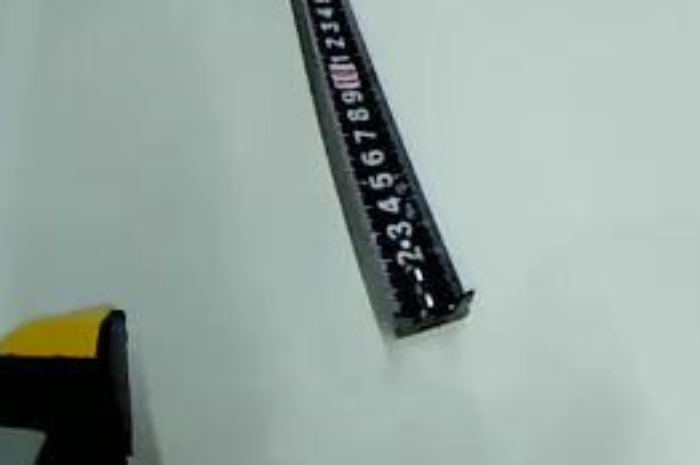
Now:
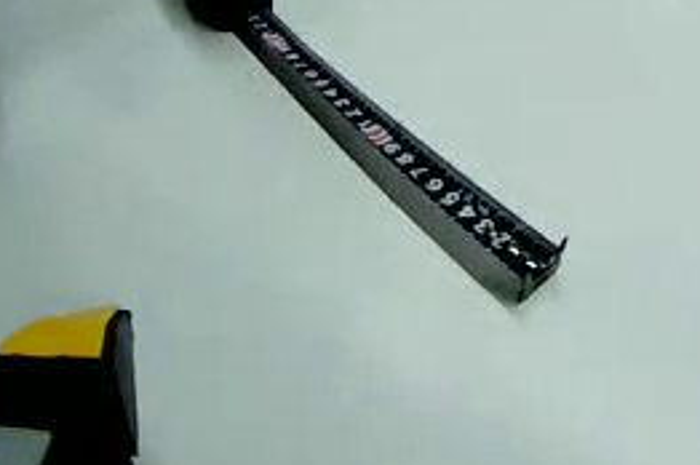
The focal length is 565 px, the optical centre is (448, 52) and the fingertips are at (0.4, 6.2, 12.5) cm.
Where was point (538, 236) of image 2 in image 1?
[451, 270]
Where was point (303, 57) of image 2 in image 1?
out of view
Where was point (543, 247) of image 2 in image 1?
[450, 286]
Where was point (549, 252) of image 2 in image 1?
[453, 296]
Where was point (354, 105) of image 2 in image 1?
[341, 34]
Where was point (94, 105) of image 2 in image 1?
out of view
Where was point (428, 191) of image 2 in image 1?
[361, 163]
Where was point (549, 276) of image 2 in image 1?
[447, 321]
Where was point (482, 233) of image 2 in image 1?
[392, 239]
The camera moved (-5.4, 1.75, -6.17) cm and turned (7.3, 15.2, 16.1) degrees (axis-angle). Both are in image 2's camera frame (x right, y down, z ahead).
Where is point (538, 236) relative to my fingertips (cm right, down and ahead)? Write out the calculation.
Match in image 1: (451, 270)
Lens distortion: small
Without the rotation = (451, 270) rotated by (-7.3, -15.2, -16.1) degrees = (373, 374)
Disparity in x = 373 − 538 = -165 px
Pixels from centre = 373 − 448 = -75 px
Depth = (focal length × move right − pixels from centre × move ahead) / disparity = (565 × (-5.4) − (-75) × (-6.17)) / (-165) = (-3051 − 462.75) / (-165) = -3513.75 / (-165) = 21.3 cm
Right of the camera ≈ 3.6 cm
Down from the camera ≈ 7.2 cm
From the fingertips = (right, down, depth) − fingertips = (3.6, 7.2, 21.3) − (0.4, 6.2, 12.5) = (3.2, 1.0, 8.8) cm
Is that point where the fingertips would close? no
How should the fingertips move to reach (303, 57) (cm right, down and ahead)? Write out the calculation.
Match in image 1: out of view, so can't triangulate
Depth by eye ≈ 30.7 cm
Right of the camera ≈ -8.1 cm
Down from the camera ≈ 0.3 cm
From the fingertips = (right, down, depth) − fingertips = (-8.1, 0.3, 30.7) − (0.4, 6.2, 12.5) = (-8.5, -5.9, 18.2) cm
Is that point where the fingertips would close? no
